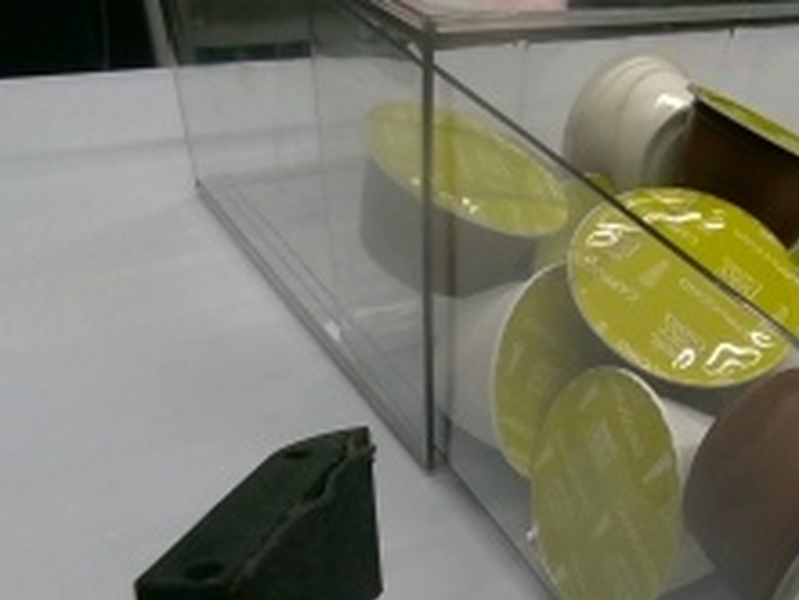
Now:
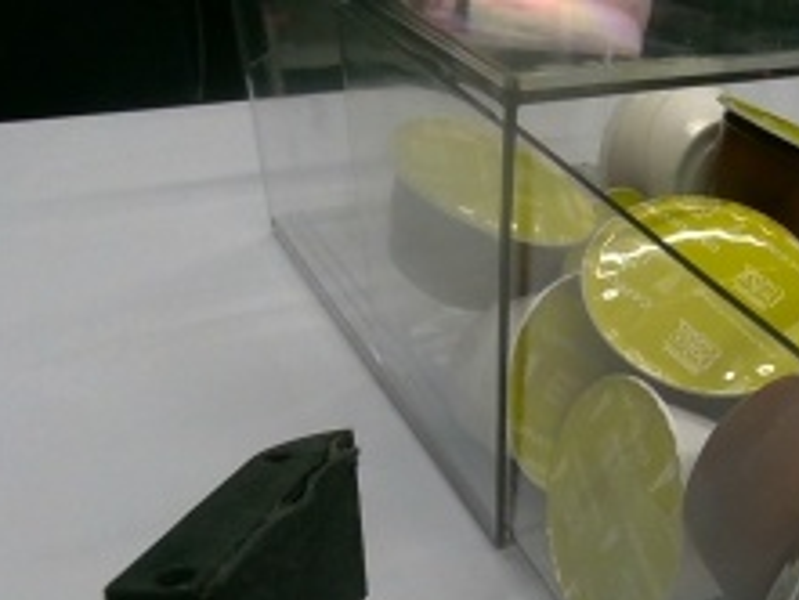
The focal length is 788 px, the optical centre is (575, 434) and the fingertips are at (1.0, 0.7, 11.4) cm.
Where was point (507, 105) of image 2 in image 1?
[425, 49]
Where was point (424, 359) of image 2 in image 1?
[376, 326]
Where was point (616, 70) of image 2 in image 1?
[529, 17]
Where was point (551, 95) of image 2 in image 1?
[468, 40]
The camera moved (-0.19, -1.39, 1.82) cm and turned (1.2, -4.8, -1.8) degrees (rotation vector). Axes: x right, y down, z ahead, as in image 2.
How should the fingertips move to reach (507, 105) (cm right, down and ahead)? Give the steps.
Match in image 1: (425, 49)
Lens distortion: small
Corrected for the turn = (425, 49) rotated by (-1.2, 4.8, 1.8) degrees = (505, 70)
Parallax in y = 70 - 105 = -35 px
Pixels from centre = 70 - 434 = -364 px
Depth = (focal length * move down - pixels from centre * move ahead) / parallax = (788 * (-1.39) - (-364) * 1.82) / (-35) = (-1095.32 - (-662.48)) / (-35) = -432.84 / (-35) = 12.4 cm
Right of the camera = (x - centre x) * depth / focal length = (507 - 575) * 12.4 / 788 = -1.1 cm
Down from the camera = (y - centre y) * depth / focal length = (105 - 434) * 12.4 / 788 = -5.2 cm
Offset = (right, down, depth) - fingertips = (-1.1, -5.2, 12.4) - (1.0, 0.7, 11.4) = (-2.1, -5.9, 1.0) cm
Between the fingers? no
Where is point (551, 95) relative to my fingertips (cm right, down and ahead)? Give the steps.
Match in image 1: (468, 40)
Lens distortion: small
Corrected for the turn = (468, 40) rotated by (-1.2, 4.8, 1.8) degrees = (547, 61)
Parallax in y = 61 - 95 = -34 px
Pixels from centre = 61 - 434 = -373 px
Depth = (focal length * move down - pixels from centre * move ahead) / parallax = (788 * (-1.39) - (-373) * 1.82) / (-34) = (-1095.32 - (-678.86)) / (-34) = -416.46 / (-34) = 12.2 cm
Right of the camera = (x - centre x) * depth / focal length = (551 - 575) * 12.2 / 788 = -0.4 cm
Down from the camera = (y - centre y) * depth / focal length = (95 - 434) * 12.2 / 788 = -5.2 cm
Offset = (right, down, depth) - fingertips = (-0.4, -5.2, 12.2) - (1.0, 0.7, 11.4) = (-1.4, -5.9, 0.8) cm
Between the fingers? no
